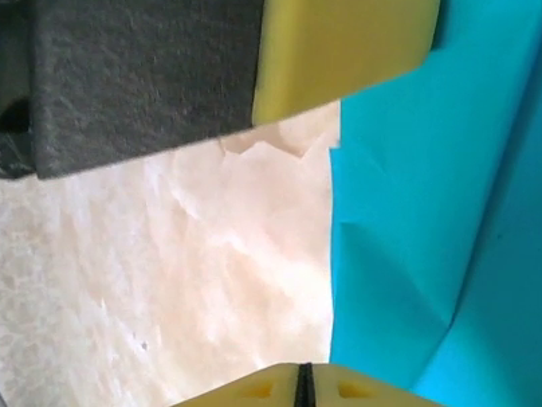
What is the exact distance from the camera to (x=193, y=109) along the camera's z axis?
7.6cm

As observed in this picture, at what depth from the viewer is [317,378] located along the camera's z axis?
8.3 cm

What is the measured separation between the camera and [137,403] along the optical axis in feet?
0.80

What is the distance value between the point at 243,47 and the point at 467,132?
0.151 feet

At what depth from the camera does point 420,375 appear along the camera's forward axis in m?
0.11

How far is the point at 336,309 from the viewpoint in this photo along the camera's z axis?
0.13 metres

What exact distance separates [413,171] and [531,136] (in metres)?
0.03

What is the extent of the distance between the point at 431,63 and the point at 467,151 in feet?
0.06

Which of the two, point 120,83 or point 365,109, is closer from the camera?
point 120,83

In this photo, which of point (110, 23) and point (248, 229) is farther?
point (248, 229)

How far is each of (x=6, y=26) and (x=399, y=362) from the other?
0.324ft

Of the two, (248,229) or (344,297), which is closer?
(344,297)

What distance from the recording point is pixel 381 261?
0.12 m

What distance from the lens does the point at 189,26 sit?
71mm

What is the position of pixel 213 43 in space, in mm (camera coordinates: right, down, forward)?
(-8, -22, 72)

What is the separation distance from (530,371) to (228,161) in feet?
0.32

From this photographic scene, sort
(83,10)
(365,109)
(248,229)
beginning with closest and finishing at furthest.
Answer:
(83,10)
(365,109)
(248,229)

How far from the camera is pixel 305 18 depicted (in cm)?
7.3

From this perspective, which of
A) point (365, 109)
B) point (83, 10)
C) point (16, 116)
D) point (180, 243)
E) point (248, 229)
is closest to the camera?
point (83, 10)

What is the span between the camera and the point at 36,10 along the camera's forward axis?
0.226 feet

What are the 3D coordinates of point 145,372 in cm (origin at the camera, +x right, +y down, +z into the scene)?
(-5.4, 7.3, 23.2)

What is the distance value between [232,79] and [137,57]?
0.01 m

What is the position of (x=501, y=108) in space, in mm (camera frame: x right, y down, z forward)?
(40, -17, 89)
